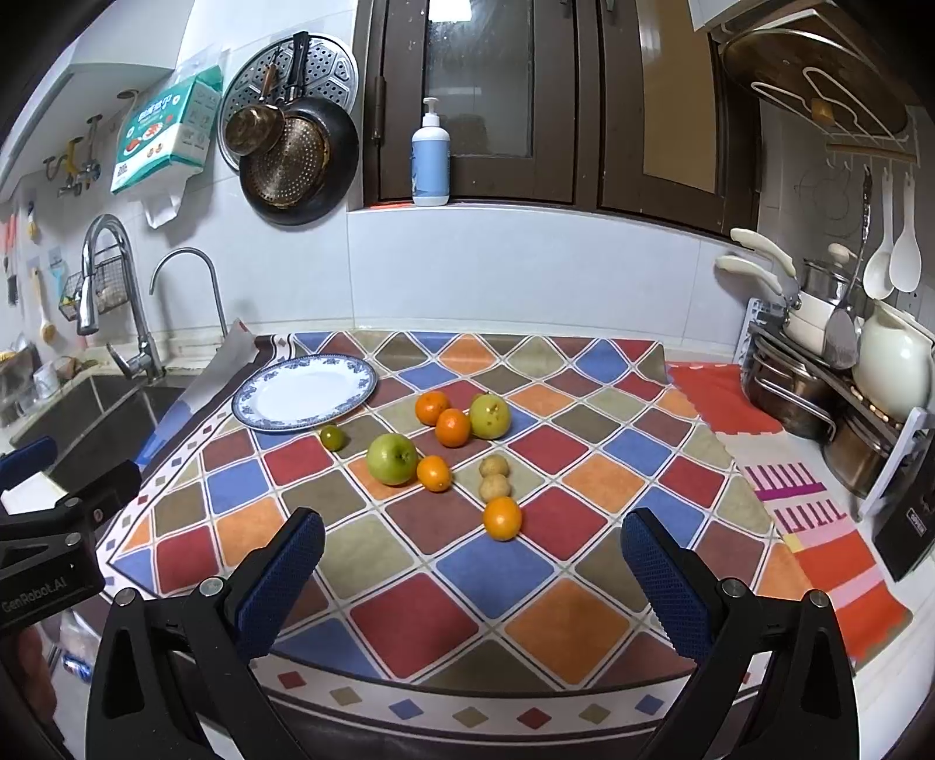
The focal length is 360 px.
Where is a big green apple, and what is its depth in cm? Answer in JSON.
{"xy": [392, 459], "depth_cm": 31.5}
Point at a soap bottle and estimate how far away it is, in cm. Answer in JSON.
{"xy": [431, 155], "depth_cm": 44.9}
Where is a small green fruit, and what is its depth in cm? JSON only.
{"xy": [332, 437], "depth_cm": 36.7}
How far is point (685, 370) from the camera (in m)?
0.556
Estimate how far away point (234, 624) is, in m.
0.053
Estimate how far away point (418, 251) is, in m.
0.526
